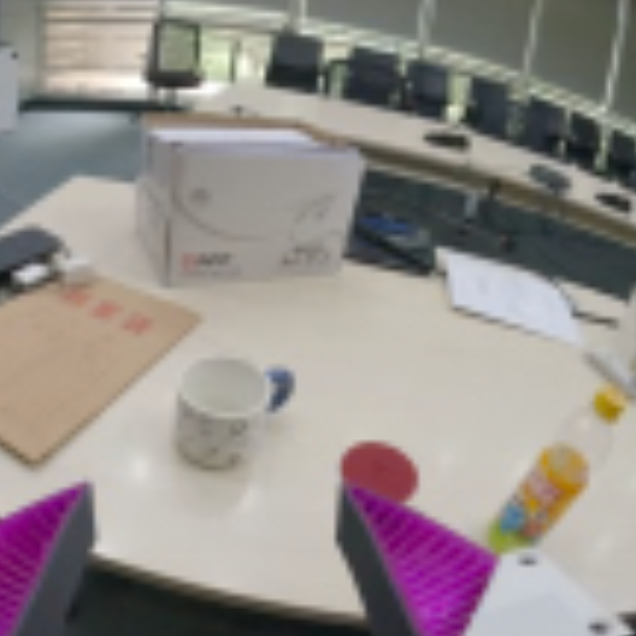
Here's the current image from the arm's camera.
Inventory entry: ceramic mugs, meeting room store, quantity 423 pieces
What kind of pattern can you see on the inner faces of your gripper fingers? Ridged parallel stripes
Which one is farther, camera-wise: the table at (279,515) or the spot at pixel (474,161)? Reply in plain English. The spot at pixel (474,161) is the more distant one.
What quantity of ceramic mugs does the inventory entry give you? The entry lists 423 pieces.
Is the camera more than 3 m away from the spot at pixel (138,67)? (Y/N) Y.
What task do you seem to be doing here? Probably putting the mug on the coaster
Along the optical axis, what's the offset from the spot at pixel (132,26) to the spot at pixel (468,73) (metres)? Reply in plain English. It's 0.69 m deeper.
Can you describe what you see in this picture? A two-fingered gripper reaches over a pale table holding a mug, a red disc, a drink bottle, a brown envelope and a white box, with rows of office chairs in the background.
